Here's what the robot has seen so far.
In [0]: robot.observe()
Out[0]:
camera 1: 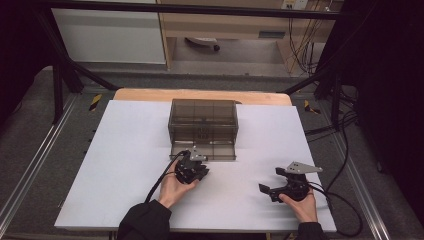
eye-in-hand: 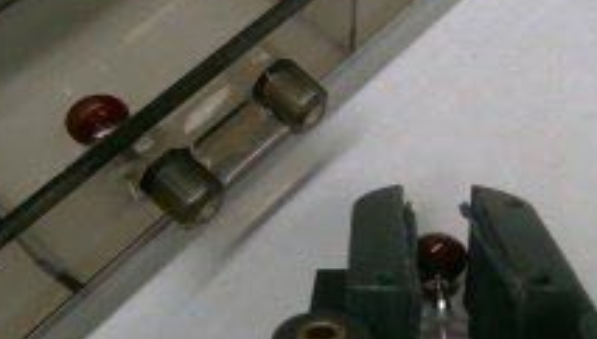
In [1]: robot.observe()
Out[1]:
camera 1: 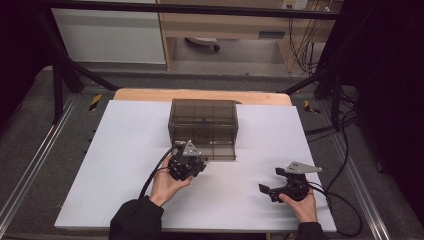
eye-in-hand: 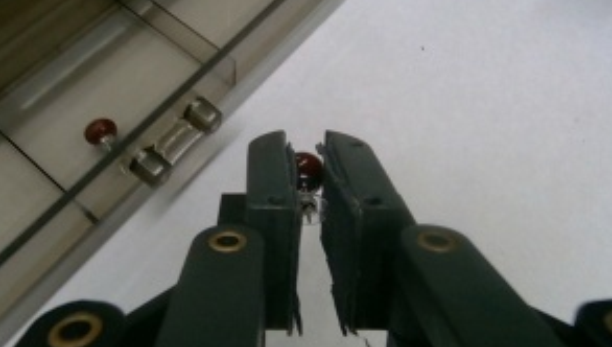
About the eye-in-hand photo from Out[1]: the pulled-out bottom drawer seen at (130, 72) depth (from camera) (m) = 0.171
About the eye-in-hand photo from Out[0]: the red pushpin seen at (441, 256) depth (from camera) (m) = 0.089
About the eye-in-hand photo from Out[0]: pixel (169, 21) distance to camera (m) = 0.140
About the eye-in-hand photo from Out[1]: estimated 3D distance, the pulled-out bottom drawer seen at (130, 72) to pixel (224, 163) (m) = 0.054
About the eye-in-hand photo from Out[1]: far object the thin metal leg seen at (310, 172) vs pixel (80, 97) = pixel (80, 97)
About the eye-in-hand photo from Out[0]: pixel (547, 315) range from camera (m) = 0.066
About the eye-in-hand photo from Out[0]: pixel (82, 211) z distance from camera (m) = 0.096
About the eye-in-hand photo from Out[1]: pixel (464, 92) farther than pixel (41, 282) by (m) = 0.052
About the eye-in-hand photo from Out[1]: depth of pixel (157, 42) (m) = 0.178
